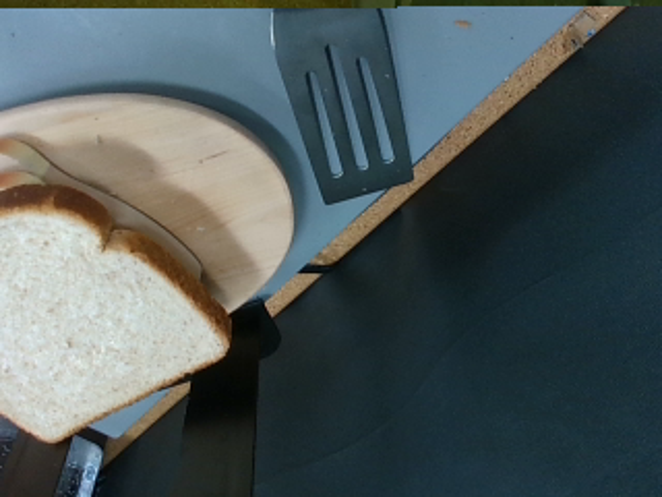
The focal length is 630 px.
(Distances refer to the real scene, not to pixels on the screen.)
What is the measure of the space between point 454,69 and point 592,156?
0.697 ft

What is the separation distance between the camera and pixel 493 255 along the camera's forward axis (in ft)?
1.46

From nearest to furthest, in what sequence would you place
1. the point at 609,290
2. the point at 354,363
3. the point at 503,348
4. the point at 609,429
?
1. the point at 609,429
2. the point at 609,290
3. the point at 503,348
4. the point at 354,363

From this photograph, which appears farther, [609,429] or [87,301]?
[609,429]

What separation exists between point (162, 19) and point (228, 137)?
0.05 m

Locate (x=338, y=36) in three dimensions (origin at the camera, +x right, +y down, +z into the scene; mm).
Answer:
(-1, -80, 241)

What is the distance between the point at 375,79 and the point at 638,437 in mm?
206

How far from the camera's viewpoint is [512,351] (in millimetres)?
387

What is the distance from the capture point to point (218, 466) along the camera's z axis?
0.24 meters

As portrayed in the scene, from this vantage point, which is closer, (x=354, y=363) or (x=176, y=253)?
(x=176, y=253)

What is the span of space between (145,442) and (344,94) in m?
0.57

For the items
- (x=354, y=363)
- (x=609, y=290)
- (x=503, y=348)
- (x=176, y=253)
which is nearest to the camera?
(x=176, y=253)

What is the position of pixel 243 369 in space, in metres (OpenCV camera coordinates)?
(-0.042, 0.053, 0.274)

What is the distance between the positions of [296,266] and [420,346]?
7.14 inches

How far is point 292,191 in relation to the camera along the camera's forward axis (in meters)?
0.28

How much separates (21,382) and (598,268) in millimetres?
307

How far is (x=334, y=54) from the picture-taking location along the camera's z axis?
0.811 ft

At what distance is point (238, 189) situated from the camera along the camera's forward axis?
25.9cm

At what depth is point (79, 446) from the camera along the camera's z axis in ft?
2.36

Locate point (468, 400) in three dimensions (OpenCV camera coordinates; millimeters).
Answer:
(79, 96, 395)

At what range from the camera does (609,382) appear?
328 millimetres

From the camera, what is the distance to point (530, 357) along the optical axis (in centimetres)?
37.4

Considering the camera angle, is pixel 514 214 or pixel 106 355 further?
pixel 514 214
